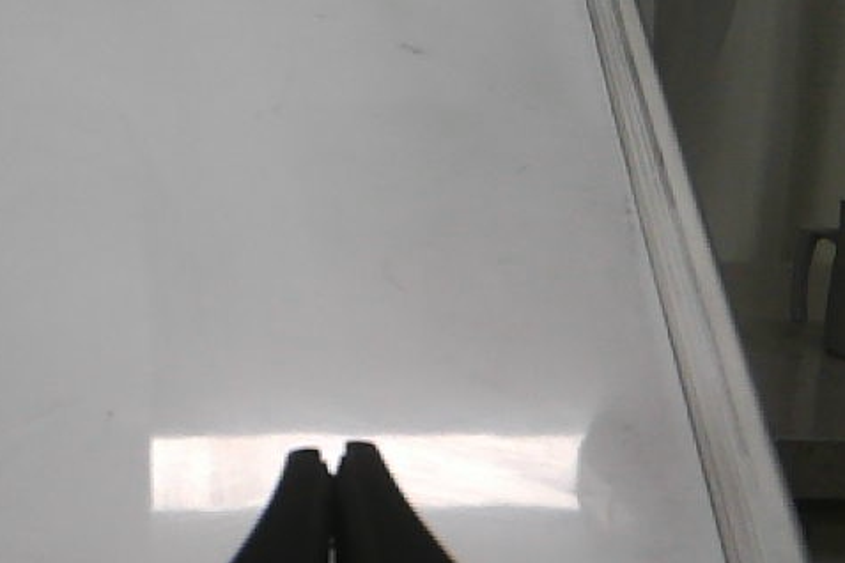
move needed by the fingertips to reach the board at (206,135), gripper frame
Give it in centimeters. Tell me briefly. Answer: 4.3cm left, 1.0cm up and 20.7cm forward in the gripper frame.
